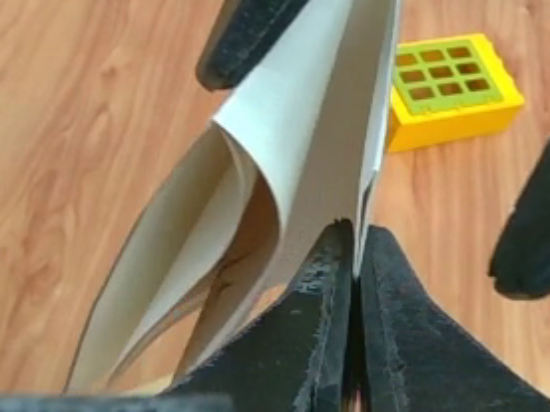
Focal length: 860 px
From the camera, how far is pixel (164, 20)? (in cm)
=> Somewhere near 58.0 cm.
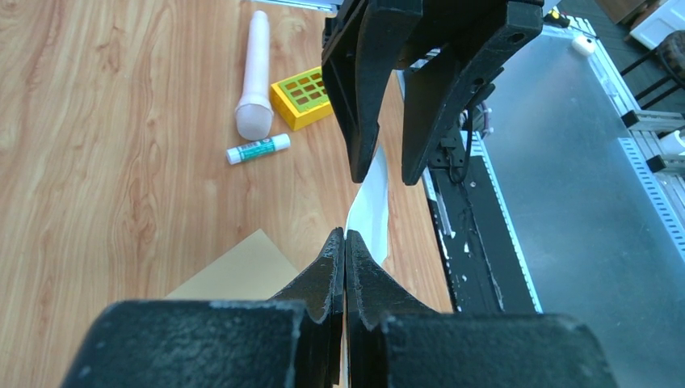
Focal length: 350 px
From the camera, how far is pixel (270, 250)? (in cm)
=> Somewhere near 41.6 cm.
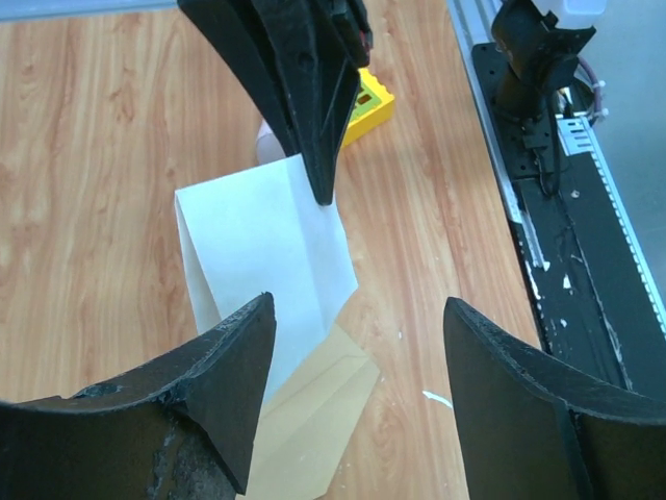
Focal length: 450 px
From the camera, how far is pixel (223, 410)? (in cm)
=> Somewhere near 9.4 cm.
